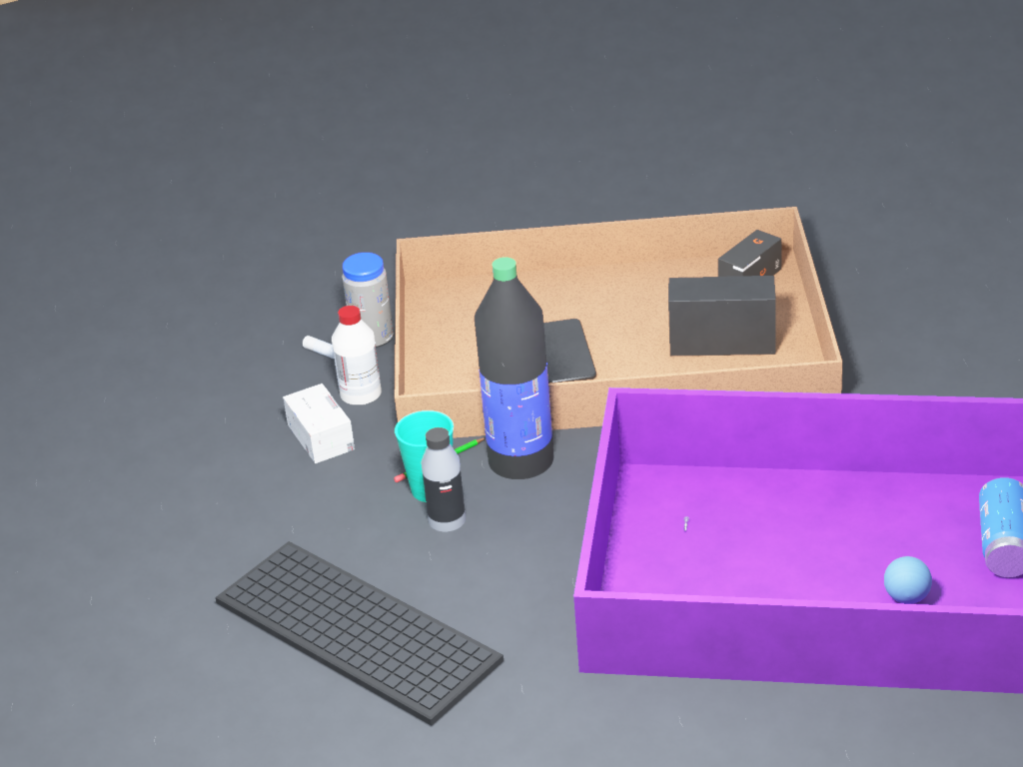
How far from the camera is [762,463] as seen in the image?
2672mm

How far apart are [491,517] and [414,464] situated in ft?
0.396

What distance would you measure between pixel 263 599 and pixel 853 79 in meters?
1.554

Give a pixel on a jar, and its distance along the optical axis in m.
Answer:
(369, 294), 2.905 m

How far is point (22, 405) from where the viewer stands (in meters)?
2.911

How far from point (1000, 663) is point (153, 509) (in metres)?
1.109

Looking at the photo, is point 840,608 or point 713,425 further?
point 713,425

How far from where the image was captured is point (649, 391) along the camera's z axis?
8.636 ft

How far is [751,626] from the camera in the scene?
2.318 m

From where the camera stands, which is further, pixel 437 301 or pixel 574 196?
pixel 574 196

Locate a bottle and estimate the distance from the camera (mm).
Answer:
(513, 377), 2598 mm

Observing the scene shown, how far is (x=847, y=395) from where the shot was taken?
8.516 feet

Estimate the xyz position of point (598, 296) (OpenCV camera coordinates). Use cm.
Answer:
(12.9, -12.9, 302.8)

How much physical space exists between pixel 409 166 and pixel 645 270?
51.8 cm

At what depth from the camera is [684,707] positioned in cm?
234.2

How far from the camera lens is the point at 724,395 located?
8.578ft

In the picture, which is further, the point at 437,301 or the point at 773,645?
the point at 437,301

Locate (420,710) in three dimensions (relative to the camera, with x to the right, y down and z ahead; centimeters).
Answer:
(-10.5, 37.6, 234.8)

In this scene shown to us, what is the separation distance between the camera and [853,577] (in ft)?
8.182
